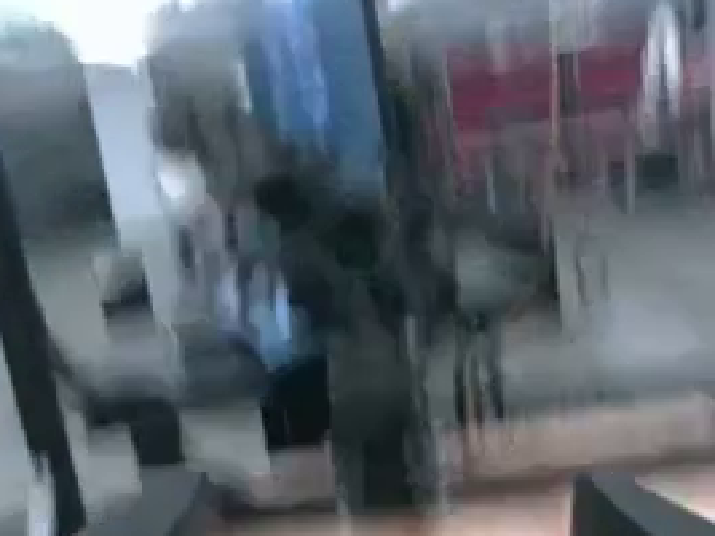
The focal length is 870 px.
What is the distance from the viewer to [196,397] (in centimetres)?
139.3

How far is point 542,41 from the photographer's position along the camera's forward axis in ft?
13.88

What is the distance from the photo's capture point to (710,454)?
1.02 meters

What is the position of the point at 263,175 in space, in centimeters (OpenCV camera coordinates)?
(-8.1, -7.6, 74.0)

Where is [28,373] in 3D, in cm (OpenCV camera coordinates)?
(-35.1, 11.3, 88.5)

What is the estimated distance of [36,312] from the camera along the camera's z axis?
88.6 cm

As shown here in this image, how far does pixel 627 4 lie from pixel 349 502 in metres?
4.00

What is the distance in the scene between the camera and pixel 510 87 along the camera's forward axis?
165.45 inches

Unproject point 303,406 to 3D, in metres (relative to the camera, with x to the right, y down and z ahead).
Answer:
(-0.087, 0.221, 1.353)

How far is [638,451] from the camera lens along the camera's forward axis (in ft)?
3.41

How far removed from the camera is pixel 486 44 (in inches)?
162.06

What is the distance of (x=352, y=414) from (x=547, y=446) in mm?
299

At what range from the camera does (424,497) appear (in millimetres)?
955

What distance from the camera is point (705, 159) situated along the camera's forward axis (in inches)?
192.02
